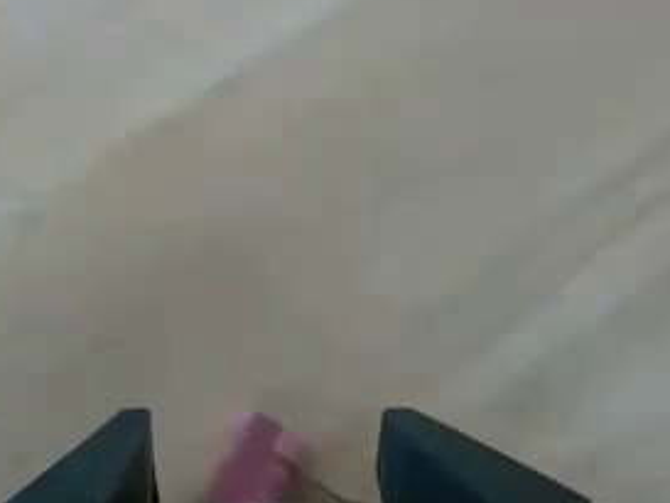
**Question:** how far is the pink binder clip seen at (258, 477) from the surface at (492, 322) in real life
[A] 7.7 centimeters [B] 14.5 centimeters [C] 4.1 centimeters [D] 2.2 centimeters
**Answer:** [C] 4.1 centimeters

**Question:** Compute the depth of the pink binder clip seen at (258, 477) in camera coordinates.
[A] 5.3 centimeters [B] 11.3 centimeters
**Answer:** [B] 11.3 centimeters

**Question:** 8 centimeters: is the surface at (28, 18) farther than that from the camera?
[A] No [B] Yes
**Answer:** [B] Yes

**Question:** In this picture, how far from the camera is the surface at (266, 285)?
[A] 55.6 centimeters [B] 25.9 centimeters [C] 12.0 centimeters
**Answer:** [C] 12.0 centimeters

**Question:** Between the surface at (590, 241) and the surface at (266, 285), how far is it?
[A] 3.0 centimeters [B] 1.8 centimeters [C] 4.9 centimeters [D] 1.1 centimeters
**Answer:** [C] 4.9 centimeters

**Question:** Tell me how far into the scene the surface at (492, 322) sits, measured from the camera.
[A] 6.3 centimeters [B] 12.2 centimeters
**Answer:** [B] 12.2 centimeters

**Question:** What's the distance from my viewpoint to the surface at (290, 177)?
[A] 26.3 centimeters [B] 12.5 centimeters [C] 55.4 centimeters
**Answer:** [B] 12.5 centimeters

